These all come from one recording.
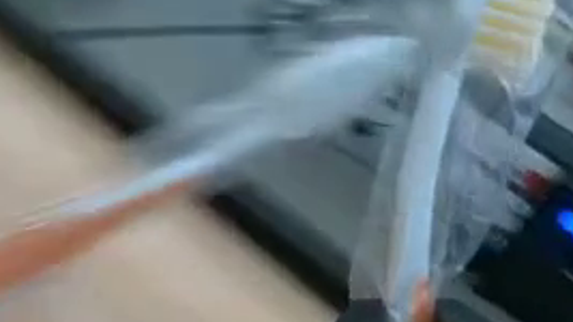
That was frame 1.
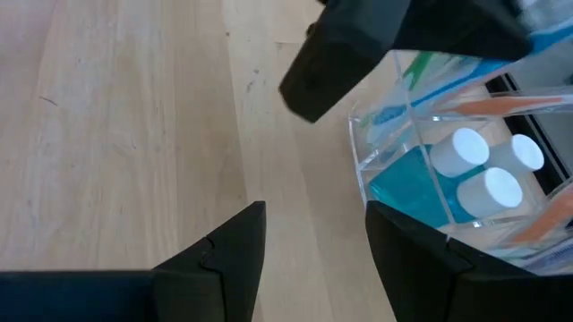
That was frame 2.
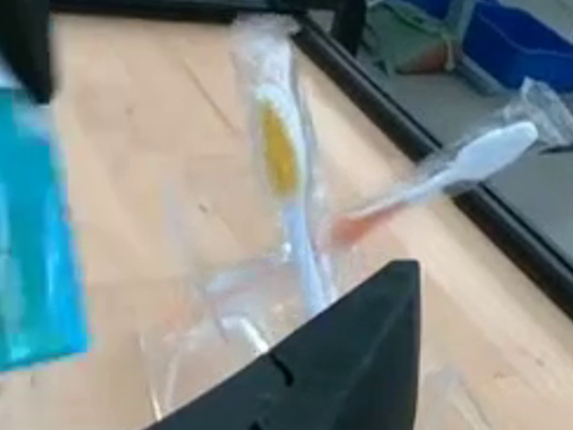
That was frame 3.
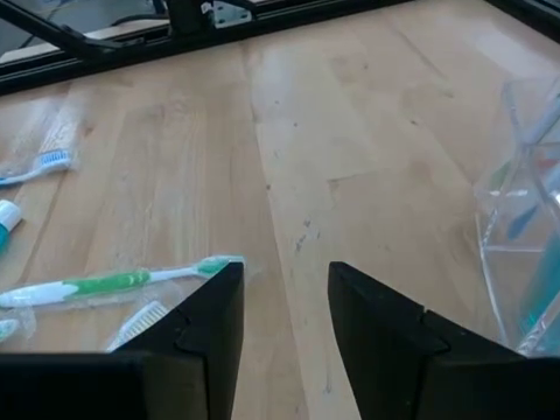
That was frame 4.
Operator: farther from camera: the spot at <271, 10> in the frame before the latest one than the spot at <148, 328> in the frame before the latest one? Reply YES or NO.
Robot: YES
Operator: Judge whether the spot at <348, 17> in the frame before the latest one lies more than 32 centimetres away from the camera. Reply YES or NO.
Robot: YES
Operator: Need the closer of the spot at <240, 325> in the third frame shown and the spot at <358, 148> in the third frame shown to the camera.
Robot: the spot at <240, 325> in the third frame shown
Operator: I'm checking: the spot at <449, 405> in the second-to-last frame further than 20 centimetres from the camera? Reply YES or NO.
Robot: YES
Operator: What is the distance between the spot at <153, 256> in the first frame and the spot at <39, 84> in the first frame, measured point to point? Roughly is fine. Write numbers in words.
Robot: thirteen centimetres
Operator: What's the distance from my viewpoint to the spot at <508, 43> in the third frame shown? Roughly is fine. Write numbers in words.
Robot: two hundred ninety-seven centimetres
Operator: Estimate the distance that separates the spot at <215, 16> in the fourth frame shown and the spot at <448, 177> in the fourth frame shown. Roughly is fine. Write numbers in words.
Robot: thirty-eight centimetres
